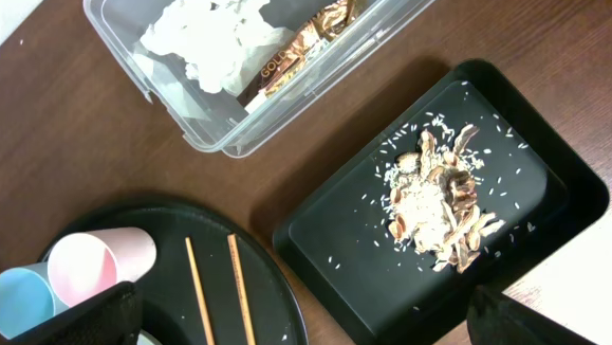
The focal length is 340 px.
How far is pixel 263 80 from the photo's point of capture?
0.34 meters

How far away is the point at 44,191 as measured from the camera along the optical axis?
16.86 inches

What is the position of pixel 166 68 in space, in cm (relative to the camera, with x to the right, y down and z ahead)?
(-14.6, -10.9, 35.8)

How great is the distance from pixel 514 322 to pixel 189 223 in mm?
370

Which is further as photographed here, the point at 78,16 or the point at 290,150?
the point at 78,16

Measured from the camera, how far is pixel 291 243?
0.38 metres

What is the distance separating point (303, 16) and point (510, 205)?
28.9 centimetres

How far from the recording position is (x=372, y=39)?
0.36 meters

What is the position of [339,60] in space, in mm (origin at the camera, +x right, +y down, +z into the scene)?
(36, -117, 362)

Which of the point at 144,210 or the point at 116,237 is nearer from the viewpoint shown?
the point at 116,237

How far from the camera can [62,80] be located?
1.383ft

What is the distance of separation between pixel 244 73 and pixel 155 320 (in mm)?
308

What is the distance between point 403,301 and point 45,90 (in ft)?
1.63

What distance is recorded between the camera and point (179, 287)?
40.1 centimetres

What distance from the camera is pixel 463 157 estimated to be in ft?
1.15

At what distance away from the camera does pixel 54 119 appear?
42.4 cm
